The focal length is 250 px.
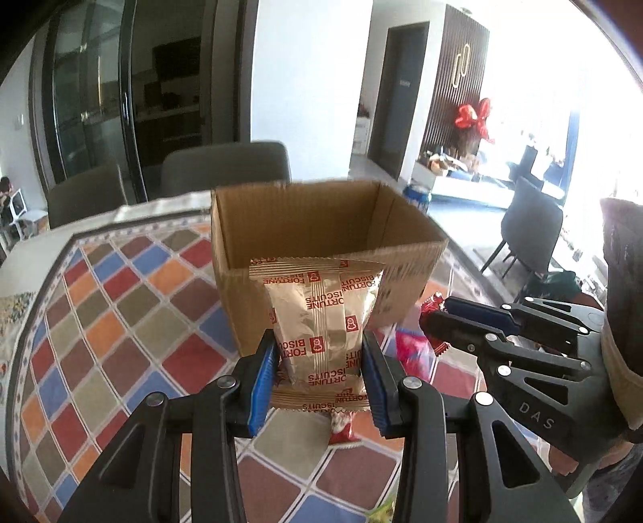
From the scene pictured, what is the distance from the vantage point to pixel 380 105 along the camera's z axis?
109.83 inches

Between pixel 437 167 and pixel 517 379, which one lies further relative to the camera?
pixel 437 167

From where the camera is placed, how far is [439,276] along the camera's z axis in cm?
42.2

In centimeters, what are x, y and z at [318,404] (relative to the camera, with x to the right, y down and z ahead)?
(0.0, 6.5, 11.0)

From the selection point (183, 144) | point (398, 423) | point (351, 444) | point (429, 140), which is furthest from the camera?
point (183, 144)

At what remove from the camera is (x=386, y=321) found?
0.316m

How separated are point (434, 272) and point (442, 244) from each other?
0.713ft

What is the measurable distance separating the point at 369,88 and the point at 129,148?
3.243m

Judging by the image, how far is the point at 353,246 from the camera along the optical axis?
396 millimetres

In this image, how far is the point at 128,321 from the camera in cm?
28.5

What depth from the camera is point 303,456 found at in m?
0.202

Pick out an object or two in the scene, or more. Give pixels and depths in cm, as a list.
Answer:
- open cardboard box [306, 225]: 33.9 cm
- gold biscuit packet [322, 322]: 10.4 cm

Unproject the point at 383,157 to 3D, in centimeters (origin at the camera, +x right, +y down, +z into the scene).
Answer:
(92.0, -164.9, 315.8)

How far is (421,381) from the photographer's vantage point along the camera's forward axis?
7.7 centimetres

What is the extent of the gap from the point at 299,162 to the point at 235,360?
1.303 m

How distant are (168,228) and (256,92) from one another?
0.975m

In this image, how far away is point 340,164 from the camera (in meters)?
1.415

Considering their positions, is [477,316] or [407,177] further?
[407,177]
